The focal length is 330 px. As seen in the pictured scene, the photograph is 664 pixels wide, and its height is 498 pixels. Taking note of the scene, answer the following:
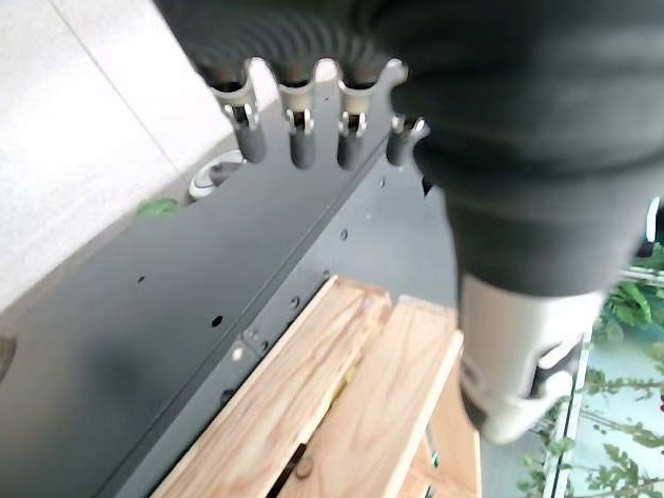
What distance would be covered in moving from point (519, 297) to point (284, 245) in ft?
0.939

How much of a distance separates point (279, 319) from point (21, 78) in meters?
0.546

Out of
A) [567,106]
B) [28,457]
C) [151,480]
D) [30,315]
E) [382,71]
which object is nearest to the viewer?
[567,106]

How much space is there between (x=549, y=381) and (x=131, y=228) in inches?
24.11

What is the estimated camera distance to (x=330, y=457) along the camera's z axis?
0.607 feet

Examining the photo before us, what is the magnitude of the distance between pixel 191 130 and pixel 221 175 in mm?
161

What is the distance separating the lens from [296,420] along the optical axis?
208mm

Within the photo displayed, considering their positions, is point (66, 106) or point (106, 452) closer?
point (106, 452)

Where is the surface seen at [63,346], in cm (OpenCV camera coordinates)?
(-27.6, 10.1, 34.2)

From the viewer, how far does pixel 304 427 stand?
20.2 cm

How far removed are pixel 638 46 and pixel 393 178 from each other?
1.351ft

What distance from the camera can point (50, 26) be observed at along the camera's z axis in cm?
51.4

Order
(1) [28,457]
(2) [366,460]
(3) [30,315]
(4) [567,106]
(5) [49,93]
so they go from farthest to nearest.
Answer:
(5) [49,93] → (3) [30,315] → (1) [28,457] → (2) [366,460] → (4) [567,106]

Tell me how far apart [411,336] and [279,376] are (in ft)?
0.330

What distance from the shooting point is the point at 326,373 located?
0.756ft

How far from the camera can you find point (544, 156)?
0.049 meters

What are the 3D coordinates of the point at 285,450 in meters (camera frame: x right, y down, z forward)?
(-0.028, 0.121, 0.194)

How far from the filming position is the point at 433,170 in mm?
64

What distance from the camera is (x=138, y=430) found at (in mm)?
220

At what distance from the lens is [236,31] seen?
0.235 ft

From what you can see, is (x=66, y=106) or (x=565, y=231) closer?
(x=565, y=231)

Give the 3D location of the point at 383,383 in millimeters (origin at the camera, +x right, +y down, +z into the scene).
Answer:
(33, 87, 210)

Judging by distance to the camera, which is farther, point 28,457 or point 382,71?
point 28,457
